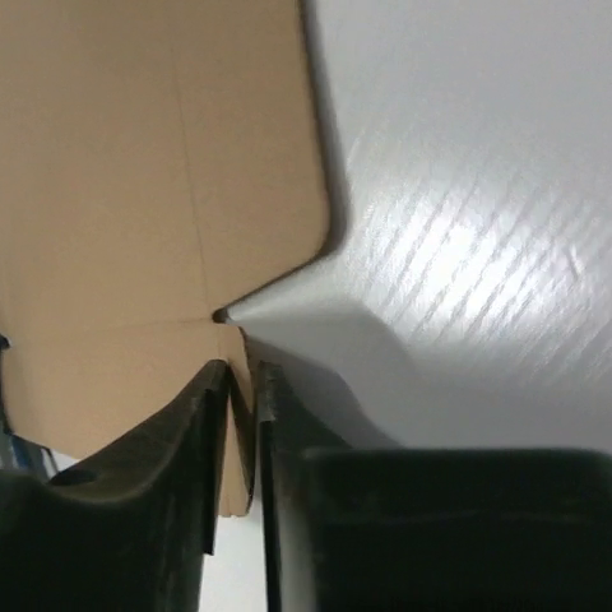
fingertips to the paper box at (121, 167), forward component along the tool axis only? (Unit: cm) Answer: It's 9.4cm.
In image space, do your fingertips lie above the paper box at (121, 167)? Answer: No.
